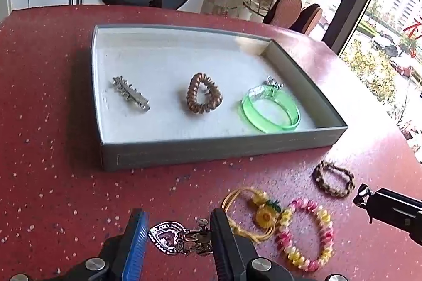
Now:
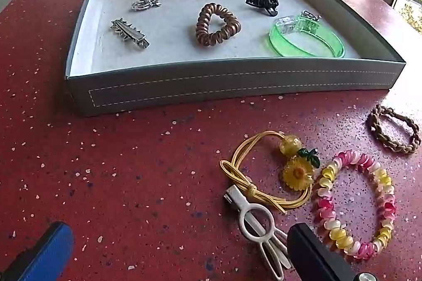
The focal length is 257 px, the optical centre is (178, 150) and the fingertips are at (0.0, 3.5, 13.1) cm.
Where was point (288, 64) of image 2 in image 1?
[260, 138]
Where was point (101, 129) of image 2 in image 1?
[121, 183]
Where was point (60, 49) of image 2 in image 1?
[65, 98]
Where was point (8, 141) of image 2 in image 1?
[32, 187]
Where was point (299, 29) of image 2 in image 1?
[265, 96]
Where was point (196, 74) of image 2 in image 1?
[195, 146]
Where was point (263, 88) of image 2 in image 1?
[239, 153]
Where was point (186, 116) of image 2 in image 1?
[185, 174]
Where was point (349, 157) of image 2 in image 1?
[300, 203]
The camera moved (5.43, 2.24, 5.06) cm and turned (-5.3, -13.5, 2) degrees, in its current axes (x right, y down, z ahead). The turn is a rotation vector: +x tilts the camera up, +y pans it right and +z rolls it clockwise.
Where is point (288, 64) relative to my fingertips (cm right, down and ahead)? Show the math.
In image 1: (260, 138)
Lens distortion: too large to triangulate
Estimated depth ≈ 15.2 cm
Right of the camera ≈ 7.2 cm
Down from the camera ≈ -5.7 cm
Offset = (right, down, depth) − fingertips = (7.2, -5.7, 15.2) − (0.0, 3.5, 13.1) = (7.2, -9.2, 2.1) cm
Is that point where the fingertips would close? no
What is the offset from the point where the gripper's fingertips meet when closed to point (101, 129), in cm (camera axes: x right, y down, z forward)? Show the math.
In image 1: (121, 183)
Lens distortion: small
Corrected for the turn = (121, 183) rotated by (5.3, 13.5, -2) degrees = (183, 159)
Shift in x = 183 − 101 = 82 px
Pixels from centre = 183 − 178 = 5 px
Depth = (focal length × move right − pixels from centre × move ahead) ÷ shift = (257 × 5.43 − 5 × 5.06) ÷ 82 = (1395.51 − 25.3) ÷ 82 = 1370.21 ÷ 82 = 16.7 cm
Right of the camera ≈ -5.2 cm
Down from the camera ≈ -1.4 cm
Offset = (right, down, depth) − fingertips = (-5.2, -1.4, 16.7) − (0.0, 3.5, 13.1) = (-5.2, -4.9, 3.6) cm
Is that point where the fingertips would close? no
